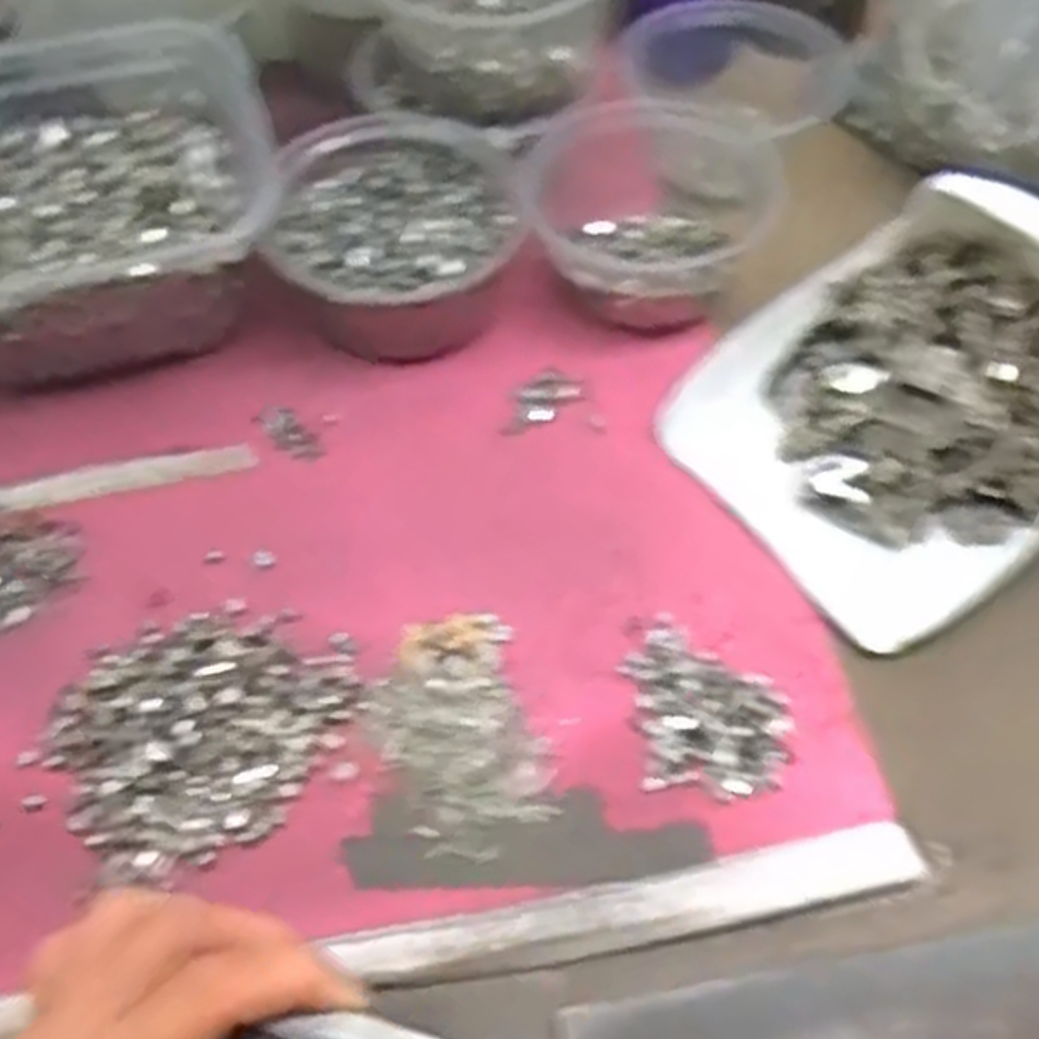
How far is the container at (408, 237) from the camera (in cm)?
59.3
